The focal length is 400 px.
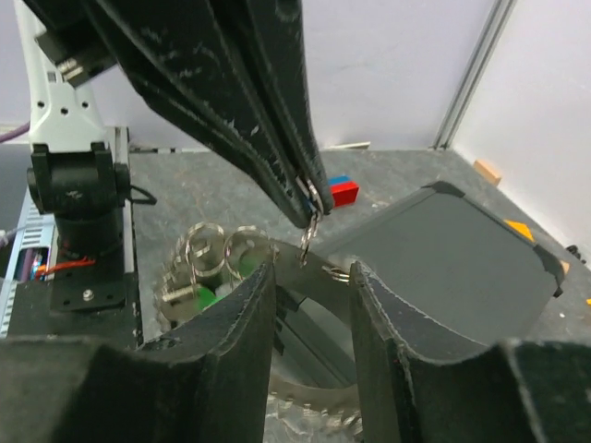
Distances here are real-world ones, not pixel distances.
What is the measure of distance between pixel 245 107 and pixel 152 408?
0.273 ft

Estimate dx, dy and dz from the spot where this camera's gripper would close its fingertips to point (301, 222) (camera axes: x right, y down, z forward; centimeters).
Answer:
(-0.4, -1.7, 0.2)

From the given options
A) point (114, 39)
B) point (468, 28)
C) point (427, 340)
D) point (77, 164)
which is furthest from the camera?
point (468, 28)

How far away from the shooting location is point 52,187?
0.387 meters

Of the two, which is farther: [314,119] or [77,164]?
[314,119]

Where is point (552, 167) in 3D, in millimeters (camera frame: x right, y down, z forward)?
(493, -103, 732)

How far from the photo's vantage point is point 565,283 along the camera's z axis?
0.609 m

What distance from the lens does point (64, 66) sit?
0.133 meters

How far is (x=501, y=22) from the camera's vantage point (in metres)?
0.804

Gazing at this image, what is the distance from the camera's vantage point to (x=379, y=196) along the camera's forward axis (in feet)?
2.328

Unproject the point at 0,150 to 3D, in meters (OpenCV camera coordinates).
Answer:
(-0.439, -0.105, 0.616)

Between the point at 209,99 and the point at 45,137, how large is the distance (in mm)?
342

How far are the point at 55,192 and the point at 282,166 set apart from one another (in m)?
0.344

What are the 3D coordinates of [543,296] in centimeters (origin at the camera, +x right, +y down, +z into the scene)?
(27.8, 8.4, 42.8)

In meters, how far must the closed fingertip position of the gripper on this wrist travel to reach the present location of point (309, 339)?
0.234

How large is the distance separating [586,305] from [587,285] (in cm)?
5.4

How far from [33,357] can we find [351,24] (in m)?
0.807

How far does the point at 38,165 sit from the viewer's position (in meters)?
0.377

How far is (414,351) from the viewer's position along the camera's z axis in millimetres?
66

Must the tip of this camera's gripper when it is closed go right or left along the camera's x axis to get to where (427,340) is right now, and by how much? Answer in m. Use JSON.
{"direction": "right", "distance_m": 0.018}

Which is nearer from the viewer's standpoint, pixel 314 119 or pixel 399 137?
pixel 314 119

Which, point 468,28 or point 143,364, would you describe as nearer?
point 143,364

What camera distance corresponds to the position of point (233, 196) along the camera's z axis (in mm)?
633

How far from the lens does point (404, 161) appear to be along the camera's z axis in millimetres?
836

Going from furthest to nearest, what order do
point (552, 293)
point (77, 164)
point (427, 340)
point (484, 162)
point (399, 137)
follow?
point (399, 137), point (484, 162), point (552, 293), point (77, 164), point (427, 340)

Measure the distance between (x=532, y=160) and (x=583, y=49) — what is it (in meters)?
0.209

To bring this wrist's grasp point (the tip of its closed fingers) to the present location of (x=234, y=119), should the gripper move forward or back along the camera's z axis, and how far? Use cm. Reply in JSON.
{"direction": "back", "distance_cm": 3.8}
